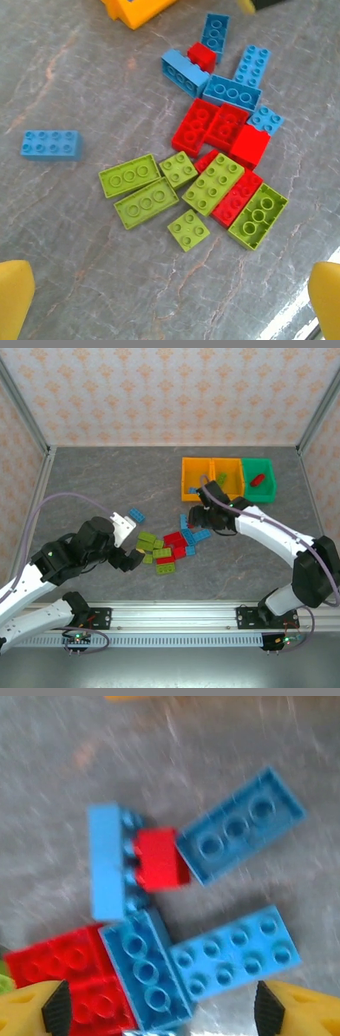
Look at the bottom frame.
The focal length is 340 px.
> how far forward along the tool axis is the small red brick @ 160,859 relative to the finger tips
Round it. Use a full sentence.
Looking down the gripper's axis, the fingertips are behind the small red brick @ 160,859 by 4 inches.
